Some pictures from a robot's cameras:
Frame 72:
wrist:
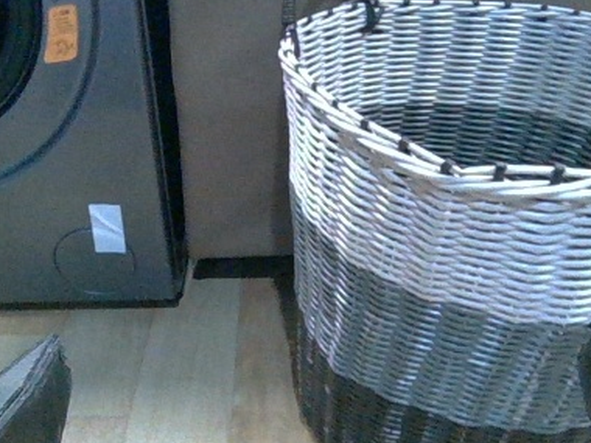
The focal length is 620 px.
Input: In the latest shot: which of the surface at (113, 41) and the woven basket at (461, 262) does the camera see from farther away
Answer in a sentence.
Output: The surface at (113, 41) is further.
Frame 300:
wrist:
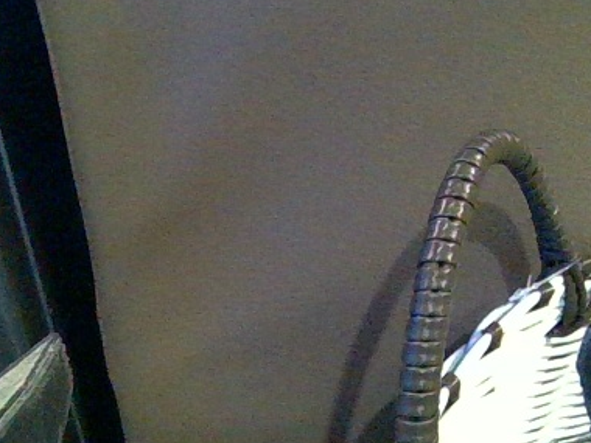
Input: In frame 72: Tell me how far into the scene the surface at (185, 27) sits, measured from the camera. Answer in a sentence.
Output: The camera is 70.5cm from the surface at (185, 27).
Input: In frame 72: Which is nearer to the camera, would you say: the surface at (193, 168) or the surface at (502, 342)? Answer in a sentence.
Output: The surface at (502, 342) is nearer.
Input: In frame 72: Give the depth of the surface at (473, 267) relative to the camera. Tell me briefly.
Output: Depth: 44.7cm.
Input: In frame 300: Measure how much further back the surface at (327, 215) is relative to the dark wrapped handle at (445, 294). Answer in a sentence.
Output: It's 11.2cm farther away.
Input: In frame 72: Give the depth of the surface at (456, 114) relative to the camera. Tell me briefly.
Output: Estimated at 74.6cm.
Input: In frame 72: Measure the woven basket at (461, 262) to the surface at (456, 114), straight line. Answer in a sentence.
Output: I'd say 34.5cm.
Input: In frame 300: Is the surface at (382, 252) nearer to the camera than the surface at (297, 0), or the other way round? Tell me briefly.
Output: The surface at (297, 0), by the look of it.
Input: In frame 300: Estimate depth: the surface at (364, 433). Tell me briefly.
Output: Around 35.7cm.
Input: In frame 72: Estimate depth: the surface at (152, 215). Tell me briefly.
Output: Close to 81.2cm.
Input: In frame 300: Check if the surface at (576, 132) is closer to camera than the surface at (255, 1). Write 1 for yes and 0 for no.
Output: 0
